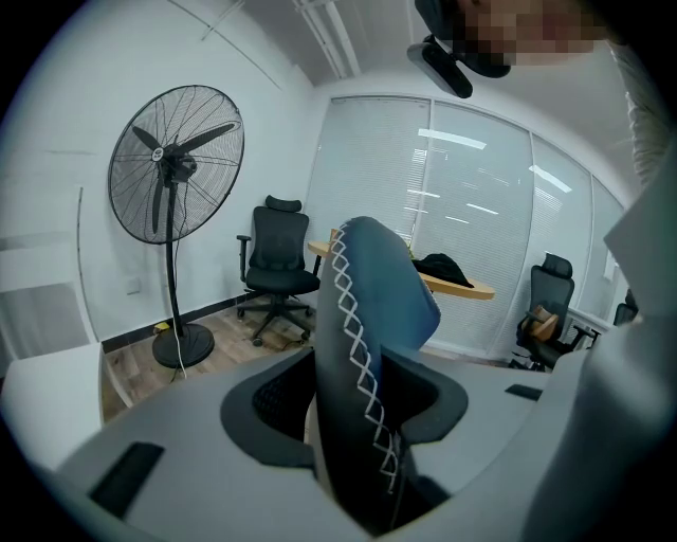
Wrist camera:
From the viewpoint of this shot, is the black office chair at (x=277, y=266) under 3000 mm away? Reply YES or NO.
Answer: YES
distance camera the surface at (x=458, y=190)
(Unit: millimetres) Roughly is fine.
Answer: roughly 1060 mm
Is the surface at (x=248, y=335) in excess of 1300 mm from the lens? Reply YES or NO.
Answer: NO
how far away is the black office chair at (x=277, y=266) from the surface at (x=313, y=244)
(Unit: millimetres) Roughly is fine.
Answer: roughly 782 mm
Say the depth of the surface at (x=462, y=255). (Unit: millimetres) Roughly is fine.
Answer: roughly 1124 mm
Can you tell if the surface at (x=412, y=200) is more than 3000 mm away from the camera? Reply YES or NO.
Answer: NO
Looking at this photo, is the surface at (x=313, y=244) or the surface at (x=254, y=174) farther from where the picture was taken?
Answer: the surface at (x=254, y=174)
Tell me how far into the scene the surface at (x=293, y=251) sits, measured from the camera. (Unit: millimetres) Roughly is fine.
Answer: roughly 1392 mm
